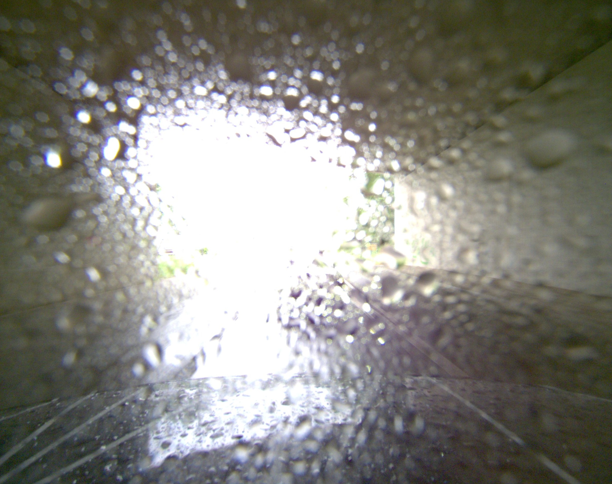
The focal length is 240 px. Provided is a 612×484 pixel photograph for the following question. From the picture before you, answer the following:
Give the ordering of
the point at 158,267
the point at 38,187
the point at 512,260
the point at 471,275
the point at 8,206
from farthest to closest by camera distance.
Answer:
the point at 158,267, the point at 471,275, the point at 512,260, the point at 38,187, the point at 8,206

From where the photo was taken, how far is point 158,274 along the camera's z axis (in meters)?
12.4

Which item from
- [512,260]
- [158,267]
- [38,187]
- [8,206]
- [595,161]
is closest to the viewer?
[8,206]

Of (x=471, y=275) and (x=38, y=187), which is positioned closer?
(x=38, y=187)

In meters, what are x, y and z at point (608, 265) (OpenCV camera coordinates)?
(7.41, 0.59, 6.22)

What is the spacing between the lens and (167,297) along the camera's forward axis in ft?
25.1

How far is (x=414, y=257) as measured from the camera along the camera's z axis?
55.7 feet

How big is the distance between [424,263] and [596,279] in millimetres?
8988

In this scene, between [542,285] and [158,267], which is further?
[158,267]

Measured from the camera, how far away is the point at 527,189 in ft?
28.0

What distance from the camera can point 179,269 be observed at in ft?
46.7

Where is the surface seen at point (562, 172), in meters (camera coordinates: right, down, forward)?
(7.40, -1.99, 7.39)

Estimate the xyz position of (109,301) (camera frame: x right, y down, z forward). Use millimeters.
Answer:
(-5861, 1779, 7077)

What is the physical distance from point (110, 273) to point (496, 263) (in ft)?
46.2

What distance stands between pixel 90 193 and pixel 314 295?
7.54 metres

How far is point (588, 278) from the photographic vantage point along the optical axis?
6666 mm

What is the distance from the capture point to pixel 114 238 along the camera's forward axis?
8222mm

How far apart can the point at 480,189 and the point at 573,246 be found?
14.3ft

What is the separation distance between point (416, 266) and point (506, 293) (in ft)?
29.2

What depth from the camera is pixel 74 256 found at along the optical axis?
6723mm

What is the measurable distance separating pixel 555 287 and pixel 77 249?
1408cm

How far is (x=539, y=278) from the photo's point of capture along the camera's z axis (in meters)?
8.02

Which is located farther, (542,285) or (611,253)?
(542,285)
